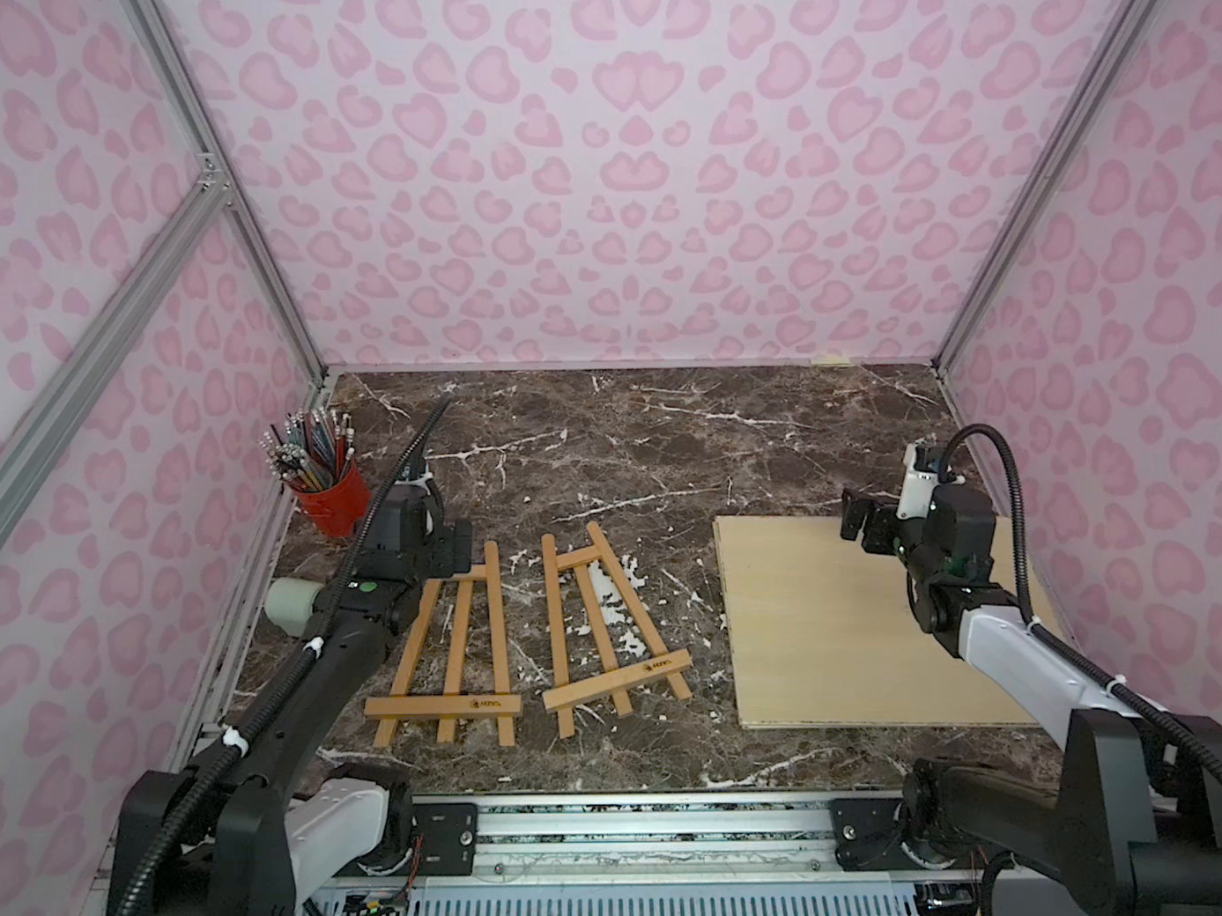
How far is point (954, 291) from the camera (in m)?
1.155
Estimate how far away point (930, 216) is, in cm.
104.1
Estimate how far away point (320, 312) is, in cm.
117.9
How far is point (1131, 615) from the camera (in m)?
0.858
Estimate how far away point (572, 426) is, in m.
1.150
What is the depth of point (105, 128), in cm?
75.7
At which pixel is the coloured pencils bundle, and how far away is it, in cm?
(313, 449), 97.1 cm
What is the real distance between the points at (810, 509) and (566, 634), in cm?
42.7
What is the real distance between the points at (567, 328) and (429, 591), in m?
0.533
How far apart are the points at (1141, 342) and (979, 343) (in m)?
0.342
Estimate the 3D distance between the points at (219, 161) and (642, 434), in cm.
75.2
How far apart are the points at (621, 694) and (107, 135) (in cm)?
91.0
